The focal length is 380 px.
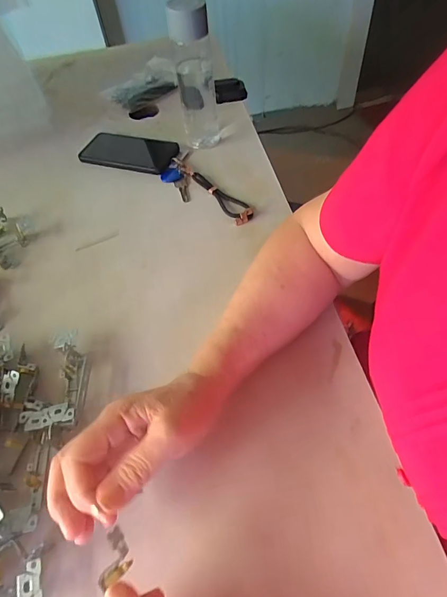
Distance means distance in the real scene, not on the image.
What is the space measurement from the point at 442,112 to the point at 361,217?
102 millimetres

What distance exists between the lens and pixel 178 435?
27.6cm

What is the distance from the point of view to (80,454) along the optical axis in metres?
0.27

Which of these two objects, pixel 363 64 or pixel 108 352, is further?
pixel 363 64

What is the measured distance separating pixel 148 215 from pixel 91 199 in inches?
4.48

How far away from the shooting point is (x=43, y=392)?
16.33 inches

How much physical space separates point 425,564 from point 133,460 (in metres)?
0.25

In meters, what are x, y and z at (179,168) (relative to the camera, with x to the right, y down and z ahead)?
(-0.072, -0.213, 0.624)

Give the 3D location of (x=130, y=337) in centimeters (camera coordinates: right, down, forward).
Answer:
(-10.7, 4.5, 43.7)

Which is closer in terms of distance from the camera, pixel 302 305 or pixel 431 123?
pixel 431 123

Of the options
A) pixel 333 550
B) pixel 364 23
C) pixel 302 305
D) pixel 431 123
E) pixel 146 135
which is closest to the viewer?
pixel 431 123

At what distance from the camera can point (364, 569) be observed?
0.30m

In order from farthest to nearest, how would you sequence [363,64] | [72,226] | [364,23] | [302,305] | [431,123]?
[363,64] → [364,23] → [72,226] → [302,305] → [431,123]

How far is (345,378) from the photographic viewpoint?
1.279 ft

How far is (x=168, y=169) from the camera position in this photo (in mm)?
624

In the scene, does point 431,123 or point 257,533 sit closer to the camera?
point 431,123

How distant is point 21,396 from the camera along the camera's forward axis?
41.1 centimetres

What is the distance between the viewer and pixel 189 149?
66.9cm

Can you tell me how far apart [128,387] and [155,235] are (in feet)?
0.76

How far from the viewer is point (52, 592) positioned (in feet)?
1.00

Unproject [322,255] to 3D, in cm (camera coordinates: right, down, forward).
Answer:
(10.2, -4.4, 39.3)

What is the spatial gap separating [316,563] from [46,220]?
545 mm

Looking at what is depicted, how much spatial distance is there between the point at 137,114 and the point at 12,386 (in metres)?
0.61
